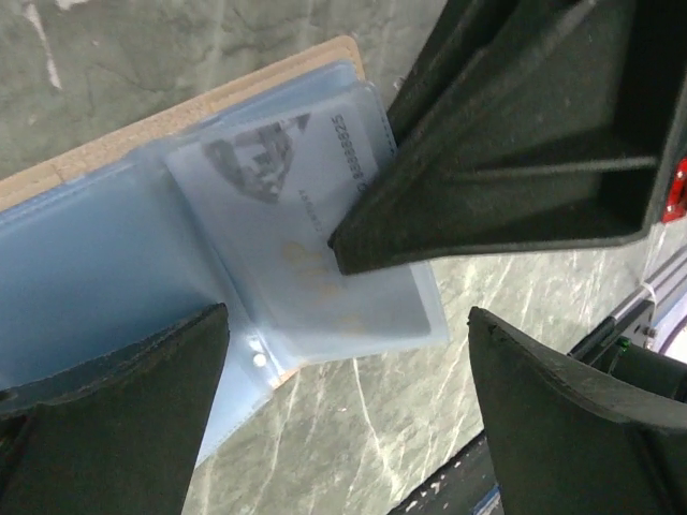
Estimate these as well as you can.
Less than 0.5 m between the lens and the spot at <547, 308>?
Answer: Yes.
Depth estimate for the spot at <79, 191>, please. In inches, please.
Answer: About 4.8 in.
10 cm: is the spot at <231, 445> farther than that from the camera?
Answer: Yes.
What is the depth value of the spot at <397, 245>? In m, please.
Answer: Approximately 0.120 m.
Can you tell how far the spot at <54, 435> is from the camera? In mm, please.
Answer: The camera is 69 mm from the spot at <54, 435>.
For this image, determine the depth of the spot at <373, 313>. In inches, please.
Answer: 5.6 in or so.
